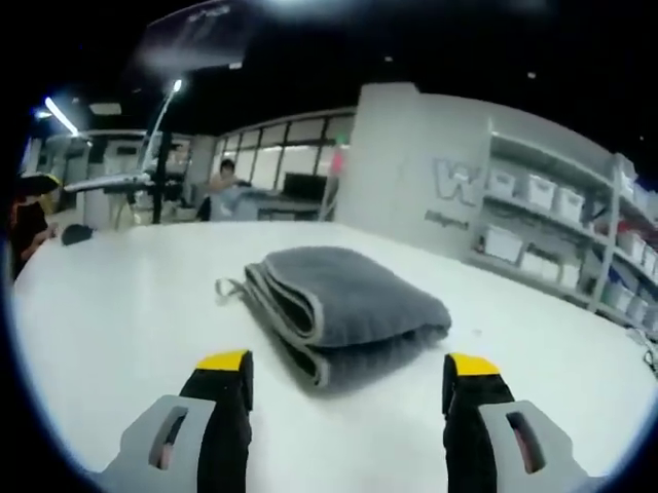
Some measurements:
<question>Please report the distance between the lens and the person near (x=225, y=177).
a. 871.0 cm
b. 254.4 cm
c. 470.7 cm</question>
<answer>b</answer>
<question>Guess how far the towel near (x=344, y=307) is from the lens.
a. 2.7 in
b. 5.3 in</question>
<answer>b</answer>
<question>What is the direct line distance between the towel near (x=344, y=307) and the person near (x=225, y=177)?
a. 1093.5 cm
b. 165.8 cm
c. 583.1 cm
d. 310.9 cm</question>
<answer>d</answer>
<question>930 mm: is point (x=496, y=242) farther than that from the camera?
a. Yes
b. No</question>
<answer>a</answer>
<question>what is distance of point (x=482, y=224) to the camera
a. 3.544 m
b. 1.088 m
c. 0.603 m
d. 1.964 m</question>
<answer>d</answer>
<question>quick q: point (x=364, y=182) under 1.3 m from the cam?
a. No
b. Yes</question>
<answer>a</answer>
